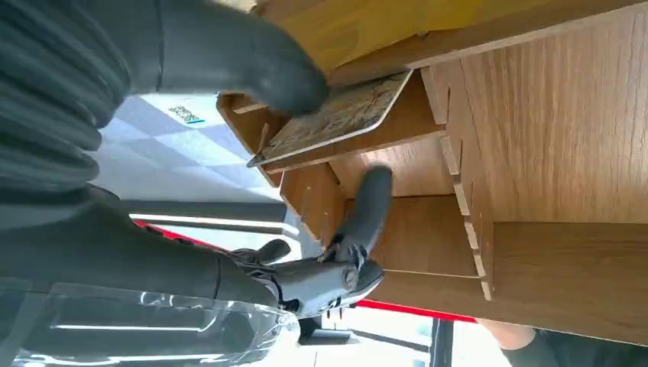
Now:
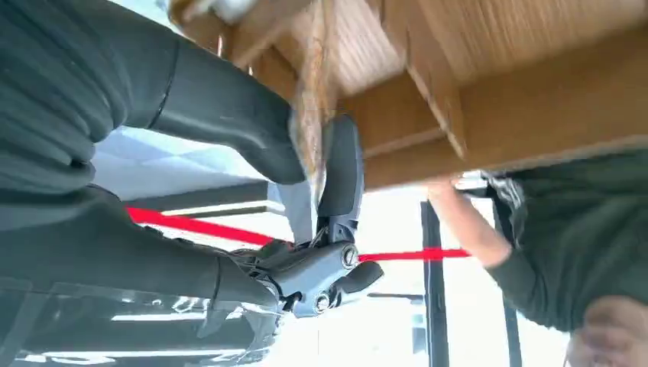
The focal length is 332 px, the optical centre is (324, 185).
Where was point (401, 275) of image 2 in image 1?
[408, 322]
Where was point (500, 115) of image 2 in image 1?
[542, 267]
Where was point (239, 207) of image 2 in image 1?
[256, 225]
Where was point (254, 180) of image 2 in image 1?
[275, 201]
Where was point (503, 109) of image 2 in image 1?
[547, 262]
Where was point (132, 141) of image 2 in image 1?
[164, 147]
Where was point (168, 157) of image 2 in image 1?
[195, 166]
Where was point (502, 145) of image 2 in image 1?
[541, 305]
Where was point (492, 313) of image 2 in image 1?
out of view
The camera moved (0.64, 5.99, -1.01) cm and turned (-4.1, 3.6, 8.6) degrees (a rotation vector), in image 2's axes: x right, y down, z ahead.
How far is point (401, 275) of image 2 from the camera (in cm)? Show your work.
Match in image 1: (408, 322)
Lens distortion: small
With the camera's turn undone = (408, 322) rotated by (4.1, -3.6, -8.6) degrees = (401, 281)
Shift in y = 281 − 275 = 6 px, too small to triangulate
Depth ≈ 328.1 cm
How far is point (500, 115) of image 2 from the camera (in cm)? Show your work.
Match in image 1: (542, 267)
Lens distortion: small
With the camera's turn undone = (542, 267) rotated by (4.1, -3.6, -8.6) degrees = (519, 209)
Shift in y = 209 − 115 = 94 px
Pixels from centre = 209 − 185 = 24 px
Depth = (focal length × move down − pixels from centre × move ahead) / shift = (332 × 5.99 − 24 × (-1.01)) / 94 = (1988.68 − (-24.24)) / 94 = 2012.92 / 94 = 21.4 cm
